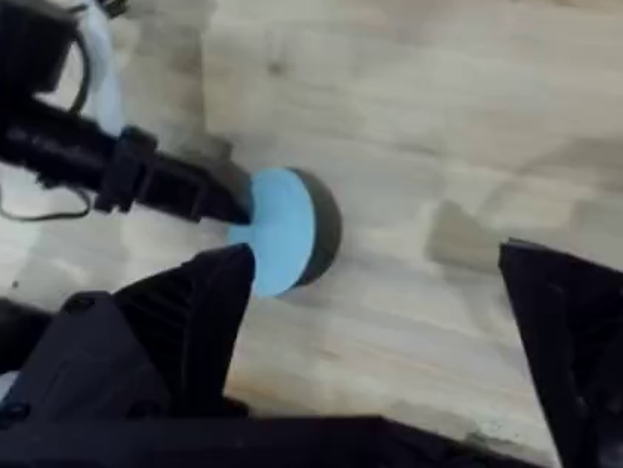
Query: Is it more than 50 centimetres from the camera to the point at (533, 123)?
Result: no
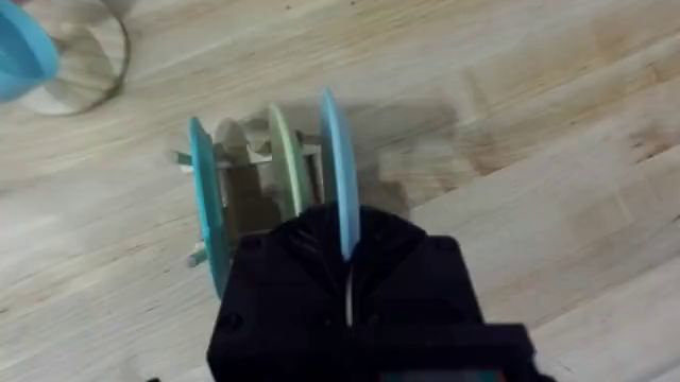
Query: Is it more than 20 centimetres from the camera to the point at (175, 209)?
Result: yes
